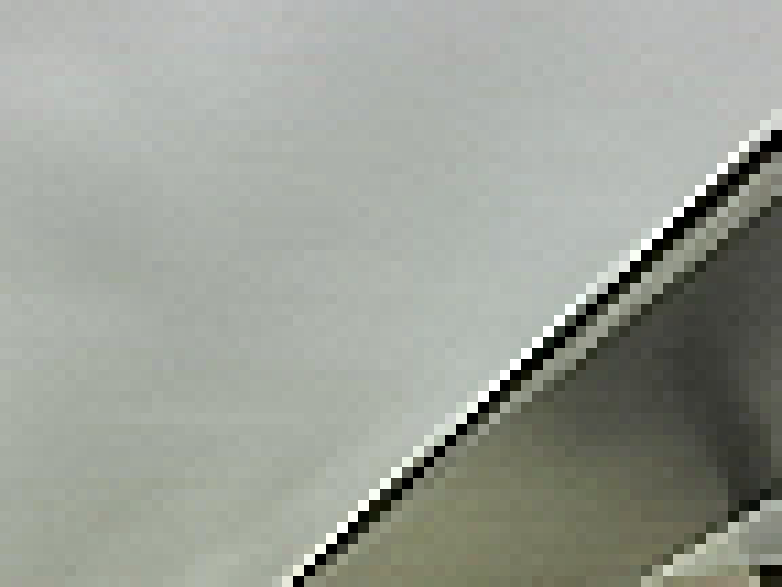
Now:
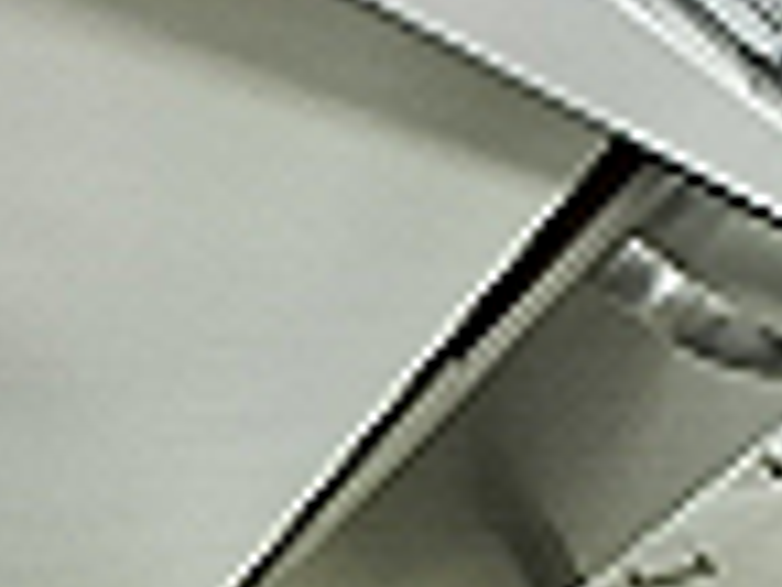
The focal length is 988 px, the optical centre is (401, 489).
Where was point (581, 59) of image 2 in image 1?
out of view
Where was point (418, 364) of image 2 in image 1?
[742, 151]
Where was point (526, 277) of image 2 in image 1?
out of view
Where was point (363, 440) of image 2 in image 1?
[664, 235]
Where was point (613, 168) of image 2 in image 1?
out of view
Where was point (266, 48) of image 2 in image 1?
out of view
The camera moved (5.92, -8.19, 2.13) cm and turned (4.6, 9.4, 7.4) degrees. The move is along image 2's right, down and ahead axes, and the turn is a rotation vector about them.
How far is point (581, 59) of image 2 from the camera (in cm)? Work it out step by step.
Match in image 1: out of view, so can't triangulate
Depth ≈ 34.2 cm
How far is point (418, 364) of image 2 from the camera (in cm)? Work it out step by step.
Match in image 1: (742, 151)
Lens distortion: small
Corrected for the turn = (742, 151) rotated by (-4.6, -9.4, -7.4) degrees = (525, 220)
Shift in y = 220 - 364 = -144 px
Pixels from centre = 220 - 489 = -269 px
Depth = (focal length · move down - pixels from centre · move ahead) / shift = (988 · (-8.19) - (-269) · 2.13) / (-144) = (-8091.72 - (-572.97)) / (-144) = -7518.75 / (-144) = 52.2 cm
